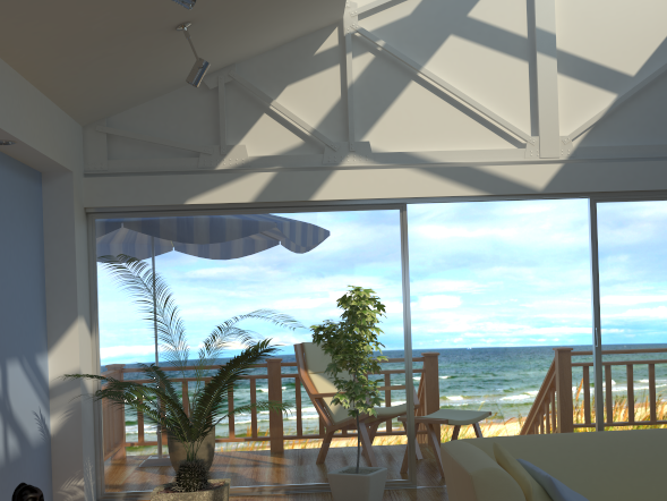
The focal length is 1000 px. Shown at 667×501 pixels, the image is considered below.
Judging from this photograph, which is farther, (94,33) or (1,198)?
(1,198)

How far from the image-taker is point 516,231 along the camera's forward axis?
1357 centimetres

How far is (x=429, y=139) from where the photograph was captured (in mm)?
7025

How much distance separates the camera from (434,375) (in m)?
8.89

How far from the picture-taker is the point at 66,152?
6348mm

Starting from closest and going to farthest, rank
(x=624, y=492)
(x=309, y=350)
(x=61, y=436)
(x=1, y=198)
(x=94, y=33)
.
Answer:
1. (x=624, y=492)
2. (x=94, y=33)
3. (x=1, y=198)
4. (x=61, y=436)
5. (x=309, y=350)

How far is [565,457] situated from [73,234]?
3544 mm

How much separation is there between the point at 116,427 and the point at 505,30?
3858mm

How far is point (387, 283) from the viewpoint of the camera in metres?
6.98

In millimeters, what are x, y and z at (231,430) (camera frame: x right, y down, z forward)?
(-704, 1240, 6885)

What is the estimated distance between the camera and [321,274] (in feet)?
22.9

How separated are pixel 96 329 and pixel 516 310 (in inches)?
308

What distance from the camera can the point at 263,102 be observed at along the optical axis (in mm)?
6992

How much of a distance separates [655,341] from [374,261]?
204cm

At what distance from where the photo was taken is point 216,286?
6.93 m

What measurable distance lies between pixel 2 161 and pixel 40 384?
4.75ft

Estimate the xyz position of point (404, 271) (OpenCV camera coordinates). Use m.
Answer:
(0.50, 0.15, 6.98)

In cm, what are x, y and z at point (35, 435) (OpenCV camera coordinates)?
(-181, 112, 605)

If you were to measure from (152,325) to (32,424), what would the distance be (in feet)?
3.91

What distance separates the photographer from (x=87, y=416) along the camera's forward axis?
6.62 metres

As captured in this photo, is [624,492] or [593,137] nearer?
[624,492]

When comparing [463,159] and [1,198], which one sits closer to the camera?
[1,198]

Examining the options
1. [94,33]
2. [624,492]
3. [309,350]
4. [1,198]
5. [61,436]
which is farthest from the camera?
[309,350]
